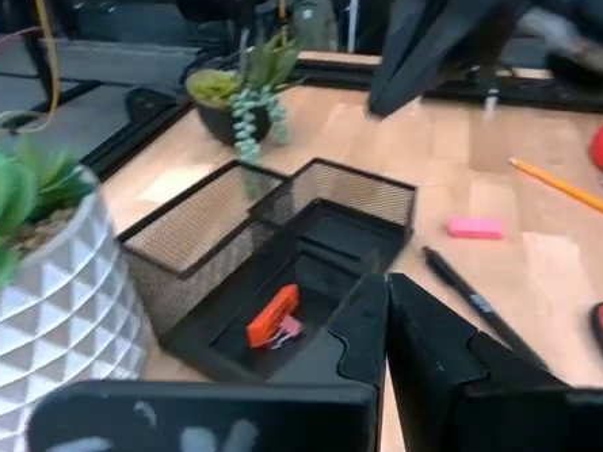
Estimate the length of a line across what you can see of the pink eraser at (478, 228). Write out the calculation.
Actual span ≈ 5.0 cm
Edge pixels: (447, 228), (502, 228)
Span in the image = 502 - 447 = 55 px
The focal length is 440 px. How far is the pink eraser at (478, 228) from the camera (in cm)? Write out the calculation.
Distance from the camera = focal length * actual span / span in the image = 440 * 5.0 / 55 = 40.0 cm
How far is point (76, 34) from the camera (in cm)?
350.2
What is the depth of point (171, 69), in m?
3.051
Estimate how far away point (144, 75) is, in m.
2.968
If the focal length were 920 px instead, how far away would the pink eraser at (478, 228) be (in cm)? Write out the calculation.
Distance from the camera = focal length * actual span / span in the image = 920 * 5.0 / 55 = 83.6 cm
